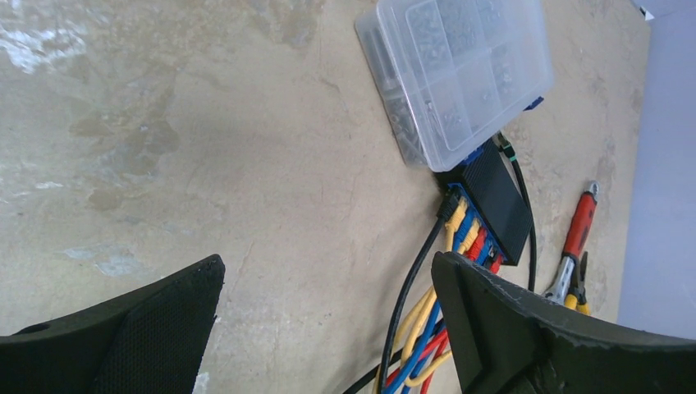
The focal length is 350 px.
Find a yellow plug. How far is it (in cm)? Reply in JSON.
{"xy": [455, 221], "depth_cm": 31.4}
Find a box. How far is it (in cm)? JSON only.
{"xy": [457, 55], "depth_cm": 28.0}
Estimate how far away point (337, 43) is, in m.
0.261
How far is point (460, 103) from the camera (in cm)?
28.4
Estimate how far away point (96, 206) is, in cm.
18.1
